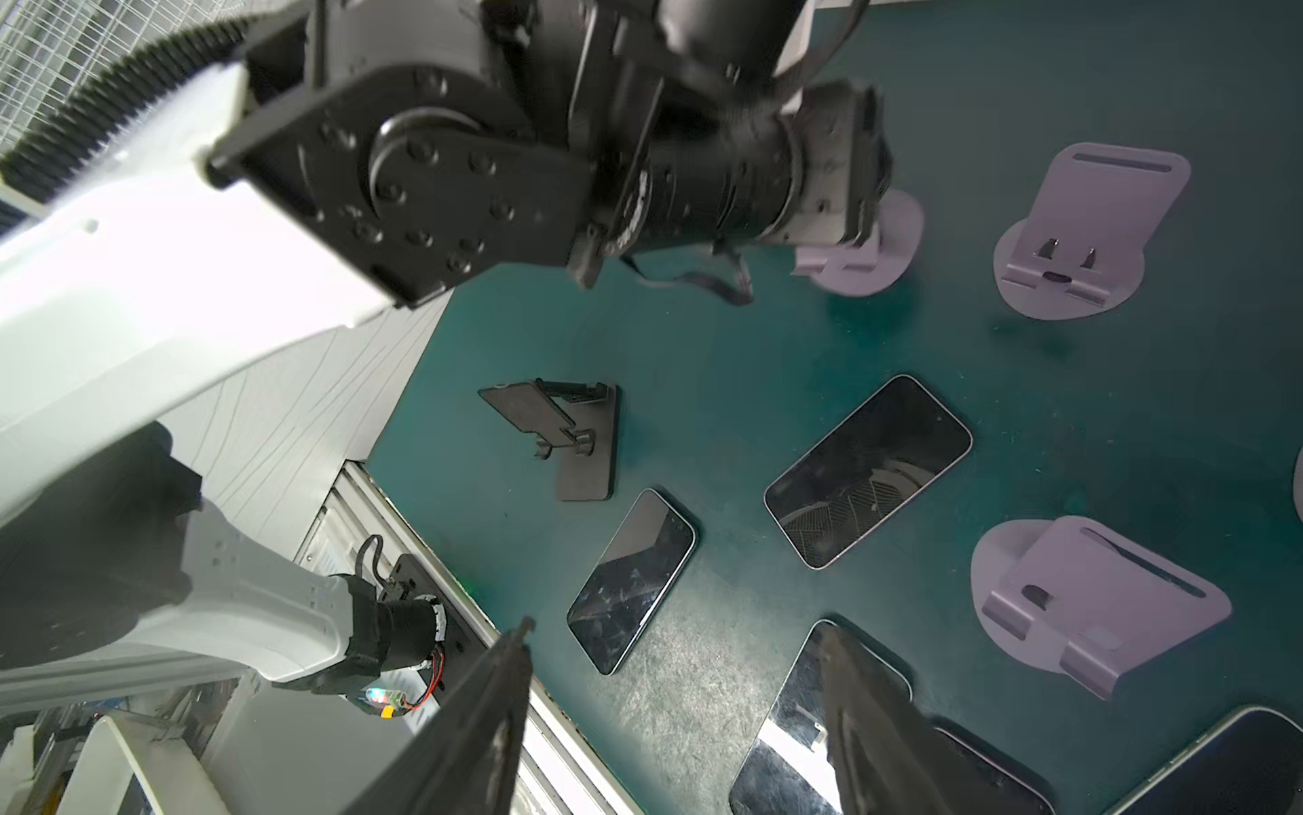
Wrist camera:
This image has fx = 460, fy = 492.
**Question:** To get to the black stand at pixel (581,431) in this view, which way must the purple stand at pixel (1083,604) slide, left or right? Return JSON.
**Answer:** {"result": "left"}

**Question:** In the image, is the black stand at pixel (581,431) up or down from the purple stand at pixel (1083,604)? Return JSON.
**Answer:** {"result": "up"}

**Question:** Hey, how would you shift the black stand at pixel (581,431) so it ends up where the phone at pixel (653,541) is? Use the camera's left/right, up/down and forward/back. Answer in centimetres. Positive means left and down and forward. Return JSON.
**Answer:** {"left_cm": -7.1, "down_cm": 9.2, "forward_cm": -2.6}

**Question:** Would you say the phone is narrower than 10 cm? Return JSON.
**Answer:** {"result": true}

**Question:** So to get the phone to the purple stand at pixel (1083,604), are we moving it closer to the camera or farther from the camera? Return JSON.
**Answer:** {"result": "closer"}

